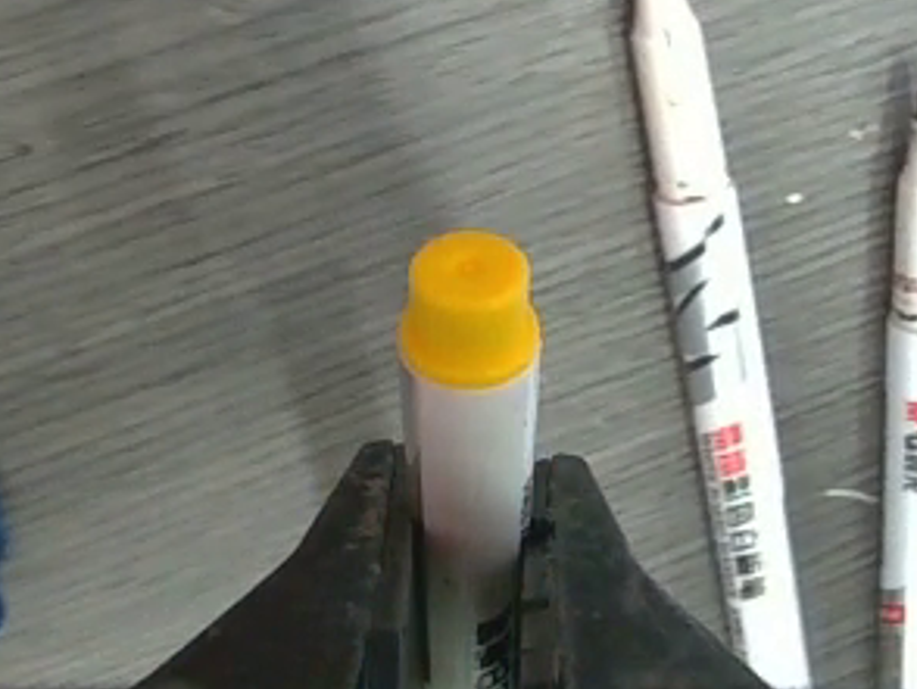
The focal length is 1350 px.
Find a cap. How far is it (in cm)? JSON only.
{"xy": [469, 319], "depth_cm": 9.6}
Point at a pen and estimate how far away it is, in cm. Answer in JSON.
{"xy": [690, 169], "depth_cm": 16.1}
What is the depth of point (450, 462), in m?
0.105
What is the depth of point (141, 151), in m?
0.146
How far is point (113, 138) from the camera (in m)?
0.145
